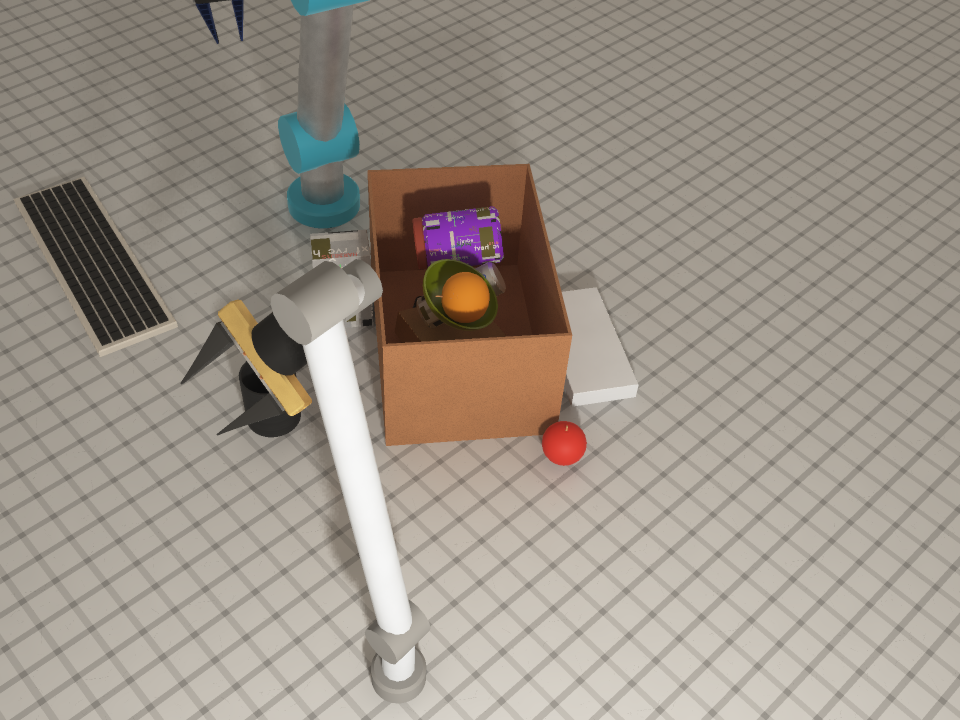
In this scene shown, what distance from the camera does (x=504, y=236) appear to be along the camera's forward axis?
5.961 feet

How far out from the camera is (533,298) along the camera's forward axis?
1727mm

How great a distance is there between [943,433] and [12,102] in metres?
1.830

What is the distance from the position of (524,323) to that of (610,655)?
1.968 feet

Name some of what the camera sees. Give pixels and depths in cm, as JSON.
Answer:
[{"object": "keyboard", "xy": [94, 266], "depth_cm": 179.9}]

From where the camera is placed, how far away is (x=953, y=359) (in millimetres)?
1770

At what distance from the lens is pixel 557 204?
6.531 feet

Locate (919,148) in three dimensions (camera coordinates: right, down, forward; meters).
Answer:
(0.892, -0.429, 2.162)

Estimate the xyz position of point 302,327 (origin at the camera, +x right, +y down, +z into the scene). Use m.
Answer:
(-0.153, -0.028, 0.916)

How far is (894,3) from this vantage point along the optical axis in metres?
2.550

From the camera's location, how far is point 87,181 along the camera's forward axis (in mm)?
1953

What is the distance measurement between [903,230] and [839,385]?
1.450 ft

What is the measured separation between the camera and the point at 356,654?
1.370 m

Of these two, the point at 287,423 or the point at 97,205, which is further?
the point at 97,205

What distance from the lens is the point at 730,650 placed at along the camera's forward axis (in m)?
1.398

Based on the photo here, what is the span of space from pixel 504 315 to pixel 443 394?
0.306 meters

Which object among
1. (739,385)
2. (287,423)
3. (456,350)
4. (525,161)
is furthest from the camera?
(525,161)

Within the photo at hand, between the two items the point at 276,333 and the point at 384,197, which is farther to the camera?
the point at 384,197
